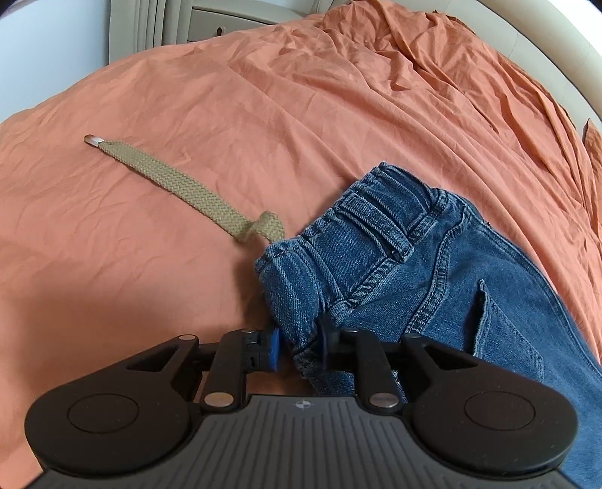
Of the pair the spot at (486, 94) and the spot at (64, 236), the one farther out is the spot at (486, 94).
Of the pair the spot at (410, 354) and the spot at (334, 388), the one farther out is the spot at (334, 388).
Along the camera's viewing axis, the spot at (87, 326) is 4.0 inches out.
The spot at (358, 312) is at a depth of 5.5 inches.
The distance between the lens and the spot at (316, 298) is 5.3 inches.
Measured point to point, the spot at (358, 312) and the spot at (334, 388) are 1.6 inches apart.
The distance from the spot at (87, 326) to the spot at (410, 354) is 5.4 inches.
